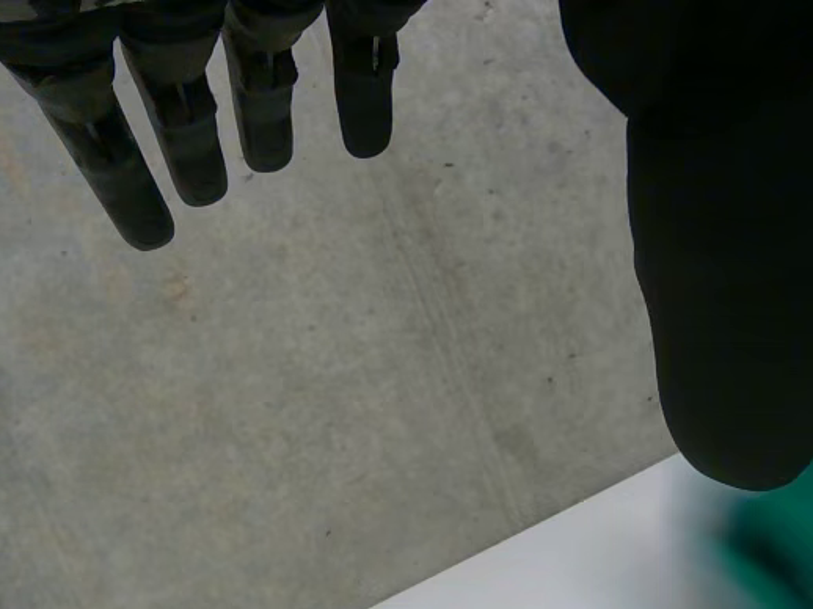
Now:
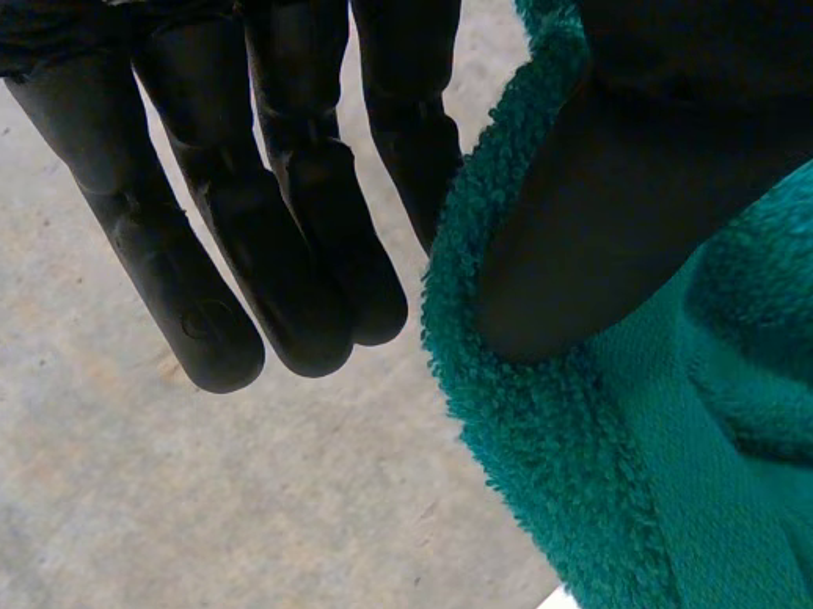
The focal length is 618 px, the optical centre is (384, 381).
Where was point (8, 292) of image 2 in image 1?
[51, 181]
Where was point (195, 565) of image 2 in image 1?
[147, 466]
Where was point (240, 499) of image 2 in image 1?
[202, 423]
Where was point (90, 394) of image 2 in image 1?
[98, 294]
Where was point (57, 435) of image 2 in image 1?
[59, 320]
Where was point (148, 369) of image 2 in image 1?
[156, 288]
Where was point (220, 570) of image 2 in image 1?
[167, 476]
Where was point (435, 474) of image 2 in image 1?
[371, 452]
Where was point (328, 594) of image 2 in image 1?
[252, 522]
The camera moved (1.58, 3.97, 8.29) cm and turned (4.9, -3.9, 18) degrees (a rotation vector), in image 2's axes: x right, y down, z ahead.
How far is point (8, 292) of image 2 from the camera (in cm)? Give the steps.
In image 1: (51, 181)
Lens distortion: small
Without the rotation = (51, 181) rotated by (-4.9, 3.9, -18) degrees = (73, 343)
Parallax in x = 73 - 8 = 65 px
Pixels from centre = 73 - 384 = -311 px
Depth = (focal length * move right - pixels from centre * move ahead) / parallax = (618 * 1.58 - (-311) * 8.29) / 65 = (976.44 - (-2578.19)) / 65 = 3554.63 / 65 = 54.7 cm
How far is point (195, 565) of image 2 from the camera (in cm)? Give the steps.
In image 1: (147, 466)
Lens distortion: small
Without the rotation = (147, 466) rotated by (-4.9, 3.9, -18) degrees = (235, 580)
Parallax in x = 235 - 195 = 40 px
Pixels from centre = 235 - 384 = -149 px
Depth = (focal length * move right - pixels from centre * move ahead) / parallax = (618 * 1.58 - (-149) * 8.29) / 40 = (976.44 - (-1235.21)) / 40 = 2211.65 / 40 = 55.3 cm
